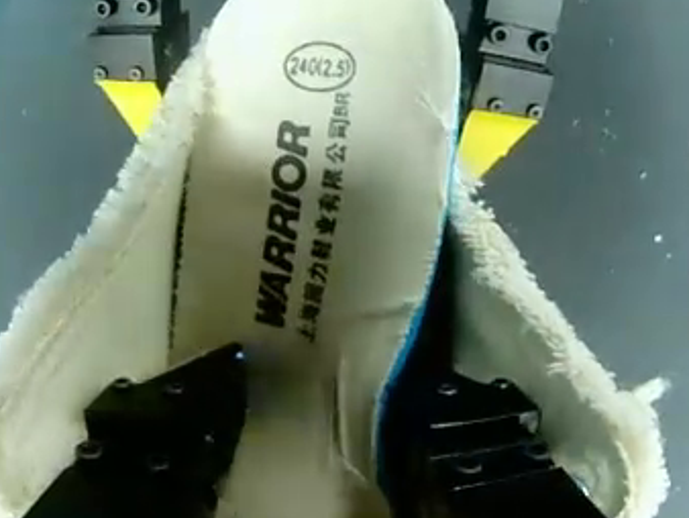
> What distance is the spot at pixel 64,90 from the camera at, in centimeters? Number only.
14.6
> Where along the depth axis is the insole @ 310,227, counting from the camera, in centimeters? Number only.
9.4
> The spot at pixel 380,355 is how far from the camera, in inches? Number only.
3.8
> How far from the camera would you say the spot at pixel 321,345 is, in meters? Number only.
0.097
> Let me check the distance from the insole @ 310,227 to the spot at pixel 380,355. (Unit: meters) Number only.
0.033
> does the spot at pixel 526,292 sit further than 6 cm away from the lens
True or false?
true
